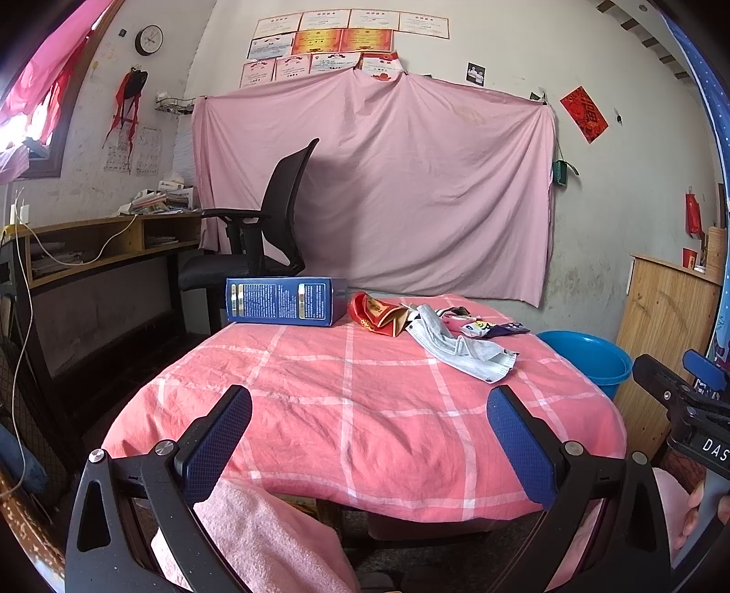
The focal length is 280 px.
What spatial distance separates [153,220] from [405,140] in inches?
46.23

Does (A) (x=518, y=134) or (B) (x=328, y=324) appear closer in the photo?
(B) (x=328, y=324)

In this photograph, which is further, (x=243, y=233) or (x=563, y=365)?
(x=243, y=233)

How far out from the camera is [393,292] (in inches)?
52.42

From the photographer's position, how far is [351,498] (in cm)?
19.2

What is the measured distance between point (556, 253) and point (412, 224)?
0.843 metres

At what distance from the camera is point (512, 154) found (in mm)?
1103

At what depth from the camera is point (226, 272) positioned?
31.93 inches

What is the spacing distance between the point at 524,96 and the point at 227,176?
5.365 ft

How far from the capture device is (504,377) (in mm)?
287

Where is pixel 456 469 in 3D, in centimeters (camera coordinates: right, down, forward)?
(7.2, 12.7, 18.7)

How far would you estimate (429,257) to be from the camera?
126.0 centimetres

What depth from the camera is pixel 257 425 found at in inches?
8.43

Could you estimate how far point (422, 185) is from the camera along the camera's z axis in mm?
1188

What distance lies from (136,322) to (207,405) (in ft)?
4.414

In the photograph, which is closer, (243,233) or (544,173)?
(243,233)

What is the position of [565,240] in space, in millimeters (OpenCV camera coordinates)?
(1115, -376, 1246)

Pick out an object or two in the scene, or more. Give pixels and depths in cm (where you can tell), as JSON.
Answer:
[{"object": "crumpled grey face mask", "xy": [461, 347], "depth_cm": 31.1}, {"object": "blue box", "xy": [283, 301], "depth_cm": 42.2}, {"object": "wooden desk", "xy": [96, 245]}, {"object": "pink checked cloth", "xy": [356, 402], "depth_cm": 25.6}, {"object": "black office chair", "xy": [260, 247], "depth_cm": 80.8}, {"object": "pink sheet", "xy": [374, 183], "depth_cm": 119.1}]
